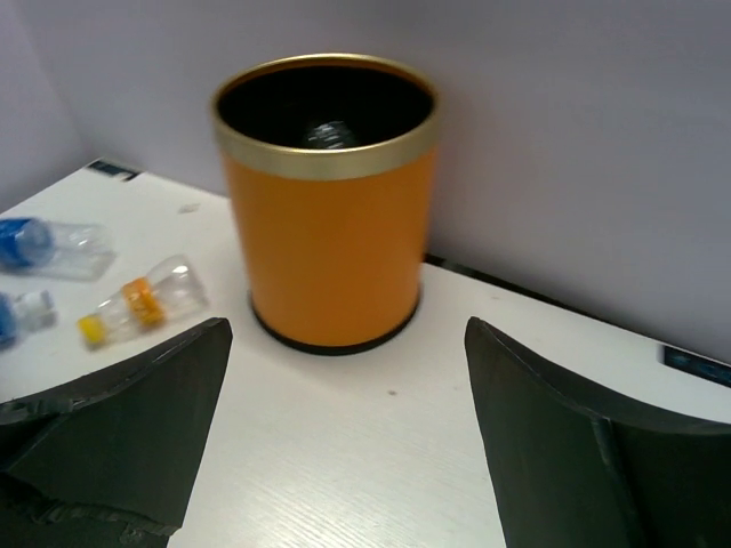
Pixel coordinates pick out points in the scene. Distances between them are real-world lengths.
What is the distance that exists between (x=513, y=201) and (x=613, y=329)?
0.210 metres

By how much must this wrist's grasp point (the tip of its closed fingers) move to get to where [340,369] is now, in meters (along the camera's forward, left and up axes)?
(0.371, 0.023, -0.086)

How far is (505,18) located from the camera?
43.0cm

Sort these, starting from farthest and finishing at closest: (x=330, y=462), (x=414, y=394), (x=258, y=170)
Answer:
(x=414, y=394) → (x=330, y=462) → (x=258, y=170)

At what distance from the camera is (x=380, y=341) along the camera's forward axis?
1.791 feet

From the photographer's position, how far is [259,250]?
18.06 inches

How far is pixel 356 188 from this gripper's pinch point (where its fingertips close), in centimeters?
25.4

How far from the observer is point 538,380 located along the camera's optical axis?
0.093 metres

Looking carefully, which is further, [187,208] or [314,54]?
[187,208]

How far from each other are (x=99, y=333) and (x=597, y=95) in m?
0.602

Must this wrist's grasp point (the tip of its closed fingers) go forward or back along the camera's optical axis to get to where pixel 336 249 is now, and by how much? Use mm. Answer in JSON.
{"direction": "forward", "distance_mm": 279}

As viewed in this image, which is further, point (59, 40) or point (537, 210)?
point (59, 40)

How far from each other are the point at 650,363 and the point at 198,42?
713 mm

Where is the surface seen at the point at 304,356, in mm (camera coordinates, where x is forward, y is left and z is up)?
(532, 73, -90)

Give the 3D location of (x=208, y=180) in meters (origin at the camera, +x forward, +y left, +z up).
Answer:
(0.765, 0.270, 0.171)

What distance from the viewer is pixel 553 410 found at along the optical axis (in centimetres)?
8.3

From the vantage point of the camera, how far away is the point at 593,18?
0.396 m

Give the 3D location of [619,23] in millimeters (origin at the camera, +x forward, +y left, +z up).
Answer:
(389, -223, 226)

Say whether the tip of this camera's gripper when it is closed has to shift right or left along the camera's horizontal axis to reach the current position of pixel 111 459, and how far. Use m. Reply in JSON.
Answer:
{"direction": "left", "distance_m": 0.041}

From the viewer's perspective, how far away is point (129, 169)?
825 millimetres

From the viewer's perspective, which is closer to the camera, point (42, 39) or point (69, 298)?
point (69, 298)

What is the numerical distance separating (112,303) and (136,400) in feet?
1.883

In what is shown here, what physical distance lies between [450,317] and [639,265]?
0.753 feet

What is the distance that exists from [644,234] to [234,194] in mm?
445

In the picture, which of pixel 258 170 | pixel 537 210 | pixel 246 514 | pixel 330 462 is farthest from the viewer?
pixel 537 210

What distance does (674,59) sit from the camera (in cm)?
38.6

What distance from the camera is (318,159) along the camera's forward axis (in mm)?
361
